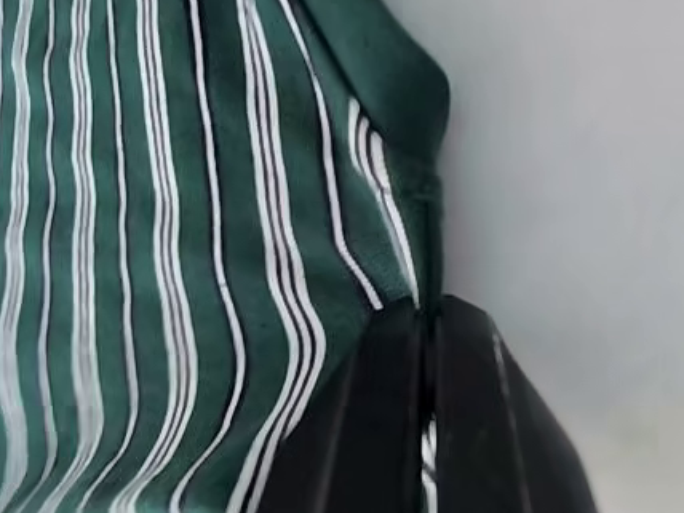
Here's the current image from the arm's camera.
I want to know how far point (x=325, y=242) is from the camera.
121 millimeters
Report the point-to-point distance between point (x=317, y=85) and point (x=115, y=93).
78 millimeters
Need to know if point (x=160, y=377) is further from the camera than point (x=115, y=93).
no
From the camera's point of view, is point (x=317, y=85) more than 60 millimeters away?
yes
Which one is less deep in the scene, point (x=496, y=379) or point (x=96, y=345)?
point (x=496, y=379)
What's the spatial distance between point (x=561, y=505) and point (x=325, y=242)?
82 millimeters
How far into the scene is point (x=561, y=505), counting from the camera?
52 millimeters
